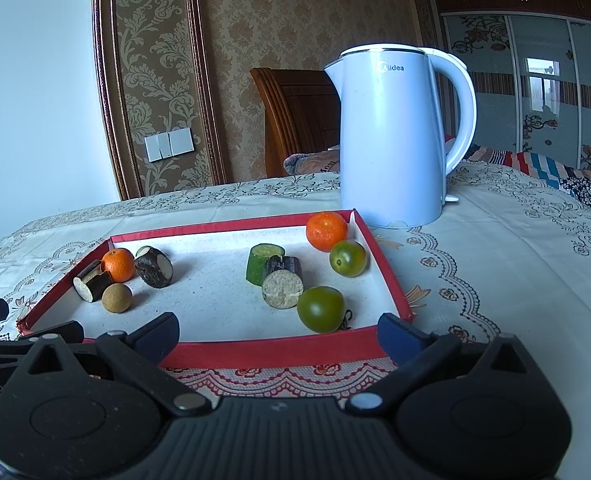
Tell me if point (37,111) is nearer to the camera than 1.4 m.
yes
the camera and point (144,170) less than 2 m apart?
yes
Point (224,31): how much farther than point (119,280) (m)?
0.72 m
